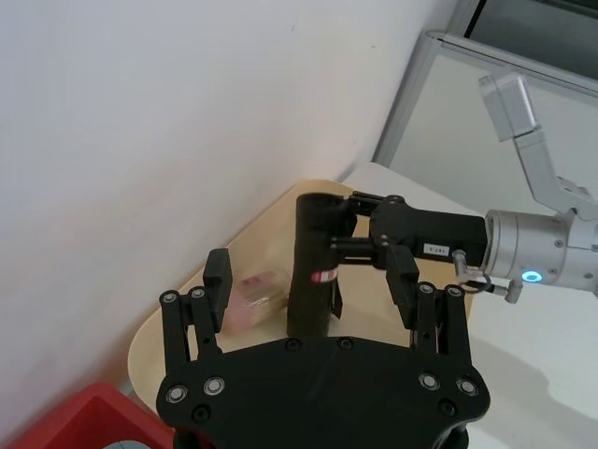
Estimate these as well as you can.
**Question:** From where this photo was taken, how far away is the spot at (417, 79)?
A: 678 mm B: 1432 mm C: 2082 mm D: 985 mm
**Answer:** A

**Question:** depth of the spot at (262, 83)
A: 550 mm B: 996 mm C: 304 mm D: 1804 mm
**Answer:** C

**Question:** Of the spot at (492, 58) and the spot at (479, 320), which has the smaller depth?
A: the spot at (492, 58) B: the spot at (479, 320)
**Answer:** B

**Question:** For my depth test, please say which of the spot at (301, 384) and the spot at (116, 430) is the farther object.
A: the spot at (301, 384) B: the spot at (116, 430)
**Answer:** B

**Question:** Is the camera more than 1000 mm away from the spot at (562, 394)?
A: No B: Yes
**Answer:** A

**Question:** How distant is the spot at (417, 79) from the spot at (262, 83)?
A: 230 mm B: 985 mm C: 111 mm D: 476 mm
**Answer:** D

